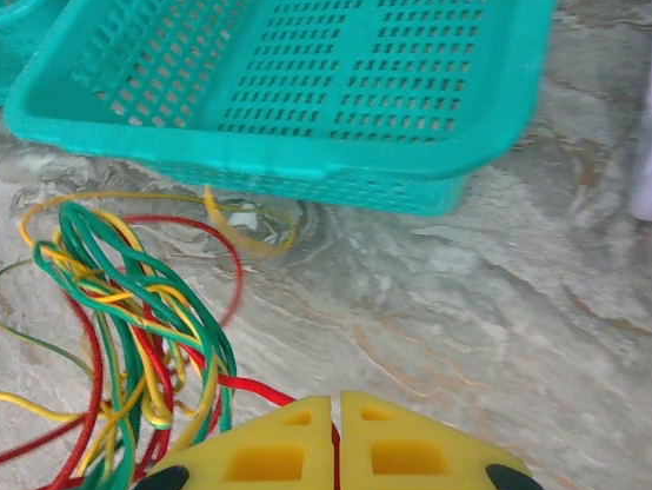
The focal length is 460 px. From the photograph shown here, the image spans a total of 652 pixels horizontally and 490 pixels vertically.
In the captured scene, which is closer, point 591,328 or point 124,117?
point 591,328

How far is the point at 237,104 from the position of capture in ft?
1.108

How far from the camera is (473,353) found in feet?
0.712

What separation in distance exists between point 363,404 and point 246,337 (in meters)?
0.183

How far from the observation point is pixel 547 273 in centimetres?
22.2

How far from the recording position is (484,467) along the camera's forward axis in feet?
0.205

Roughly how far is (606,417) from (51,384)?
12.05 inches

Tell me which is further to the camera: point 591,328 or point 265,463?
point 591,328

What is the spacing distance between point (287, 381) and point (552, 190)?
0.171 metres

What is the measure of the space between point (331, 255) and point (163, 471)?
20.3cm

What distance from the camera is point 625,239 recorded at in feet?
0.711

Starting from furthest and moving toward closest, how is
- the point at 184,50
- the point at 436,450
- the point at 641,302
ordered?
the point at 184,50 → the point at 641,302 → the point at 436,450

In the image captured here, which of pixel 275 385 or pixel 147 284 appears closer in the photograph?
pixel 147 284

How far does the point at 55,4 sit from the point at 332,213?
23.0cm

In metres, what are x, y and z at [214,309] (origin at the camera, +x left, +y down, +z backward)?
(0.066, 0.038, -0.273)

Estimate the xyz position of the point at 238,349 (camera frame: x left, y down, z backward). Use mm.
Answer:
(49, 58, -257)

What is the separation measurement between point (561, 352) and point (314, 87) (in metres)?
0.226

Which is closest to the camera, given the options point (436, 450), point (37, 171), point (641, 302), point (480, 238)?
point (436, 450)

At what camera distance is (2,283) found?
1.122 feet

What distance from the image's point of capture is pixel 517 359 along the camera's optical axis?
0.689 feet

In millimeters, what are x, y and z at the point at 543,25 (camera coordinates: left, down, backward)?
(-74, -75, -154)

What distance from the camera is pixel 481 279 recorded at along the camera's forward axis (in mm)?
231

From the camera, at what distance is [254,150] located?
172 mm
